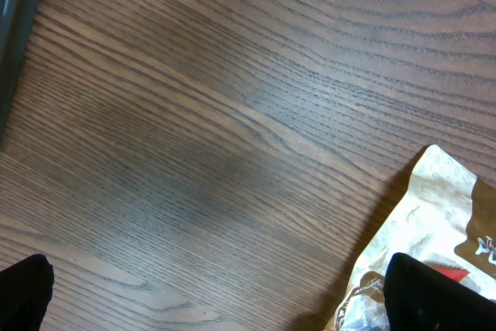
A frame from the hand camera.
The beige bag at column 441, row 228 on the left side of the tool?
no
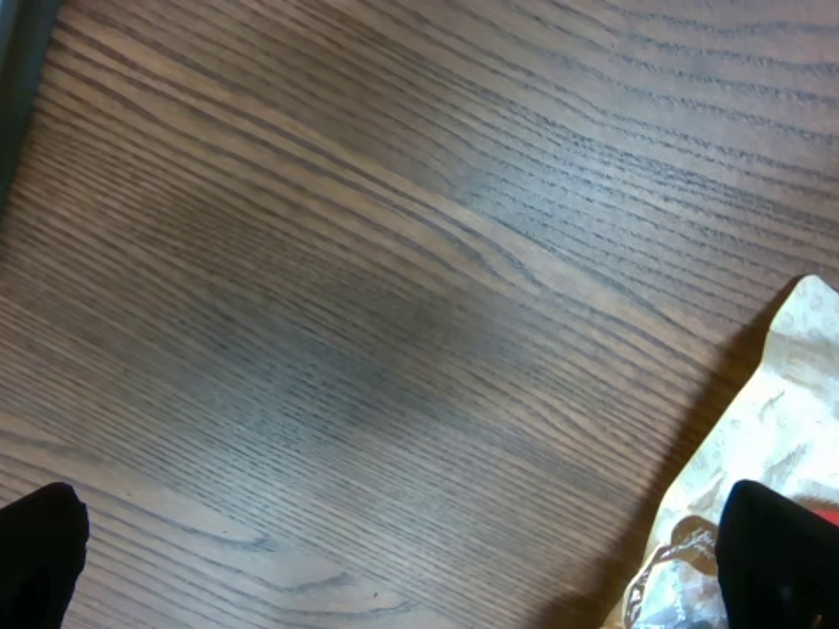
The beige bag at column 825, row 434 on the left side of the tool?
no
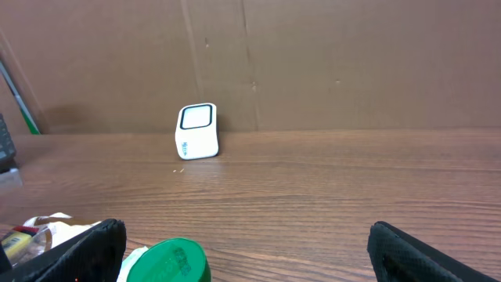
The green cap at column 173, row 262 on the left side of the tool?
yes
